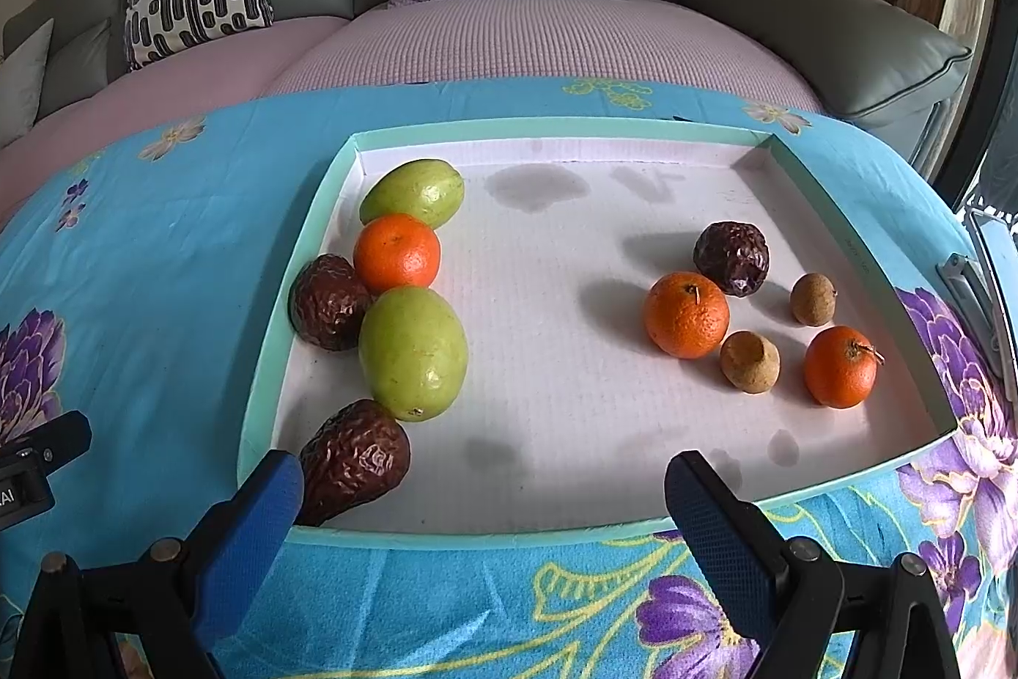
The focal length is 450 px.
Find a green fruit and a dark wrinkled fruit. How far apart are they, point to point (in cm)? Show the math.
Green fruit: at (411, 344), depth: about 14.5 cm
Dark wrinkled fruit: at (358, 454), depth: about 12.9 cm
Offset across the image: about 3.6 cm
Depth offset = 14.5 - 12.9 = 1.6 cm
Total distance = sqrt(offset across the image^2 + depth offset^2) = sqrt(3.6^2 + 1.6^2) = 3.9 cm
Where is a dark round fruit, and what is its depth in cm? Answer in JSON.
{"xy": [330, 302], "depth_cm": 17.0}
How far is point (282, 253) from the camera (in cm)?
23.4
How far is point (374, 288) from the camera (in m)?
0.187
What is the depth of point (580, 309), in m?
0.194
